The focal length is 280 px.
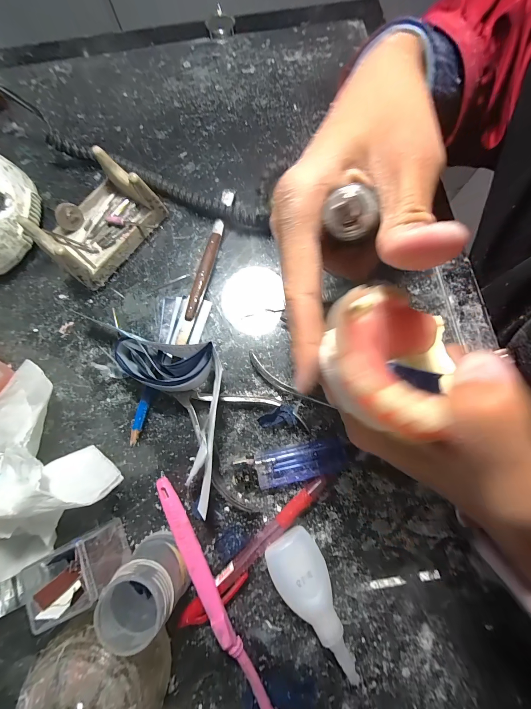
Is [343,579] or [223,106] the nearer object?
[343,579]

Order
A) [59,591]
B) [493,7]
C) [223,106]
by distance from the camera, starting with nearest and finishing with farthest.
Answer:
1. [59,591]
2. [493,7]
3. [223,106]

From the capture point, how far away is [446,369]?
0.402 feet

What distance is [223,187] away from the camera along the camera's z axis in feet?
0.876

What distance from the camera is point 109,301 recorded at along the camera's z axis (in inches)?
9.64

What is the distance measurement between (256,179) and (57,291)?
0.209m

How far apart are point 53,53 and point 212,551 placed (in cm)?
52.2

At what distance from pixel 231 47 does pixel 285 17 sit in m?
0.077

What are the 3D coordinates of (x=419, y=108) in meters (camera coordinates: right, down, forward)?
(0.058, -0.092, 0.104)

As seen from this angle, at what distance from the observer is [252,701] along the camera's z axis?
0.179 meters

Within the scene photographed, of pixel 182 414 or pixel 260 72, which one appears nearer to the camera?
pixel 182 414

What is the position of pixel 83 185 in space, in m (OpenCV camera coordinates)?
(-0.177, -0.164, 0.270)

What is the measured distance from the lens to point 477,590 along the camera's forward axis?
0.627 feet

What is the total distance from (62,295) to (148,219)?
0.101m

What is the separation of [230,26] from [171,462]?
0.451 meters

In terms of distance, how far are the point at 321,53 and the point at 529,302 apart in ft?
1.074

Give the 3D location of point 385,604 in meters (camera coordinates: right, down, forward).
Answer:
(0.083, 0.172, 0.192)

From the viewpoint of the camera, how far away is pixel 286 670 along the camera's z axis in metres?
0.184

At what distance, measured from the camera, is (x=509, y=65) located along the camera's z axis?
207 millimetres

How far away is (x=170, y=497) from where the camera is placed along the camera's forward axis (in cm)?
19.6

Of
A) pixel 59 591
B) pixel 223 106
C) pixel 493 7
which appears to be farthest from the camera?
pixel 223 106

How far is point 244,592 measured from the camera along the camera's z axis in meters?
0.194

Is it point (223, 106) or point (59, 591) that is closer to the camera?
point (59, 591)
